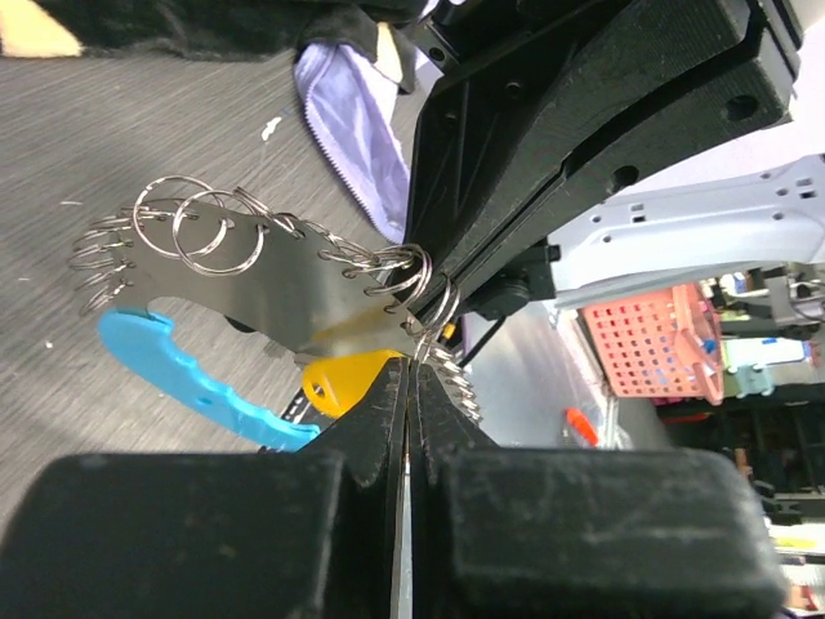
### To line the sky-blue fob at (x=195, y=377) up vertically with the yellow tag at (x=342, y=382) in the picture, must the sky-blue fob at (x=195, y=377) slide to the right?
yes

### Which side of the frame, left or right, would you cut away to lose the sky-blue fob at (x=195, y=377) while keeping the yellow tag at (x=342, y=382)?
left

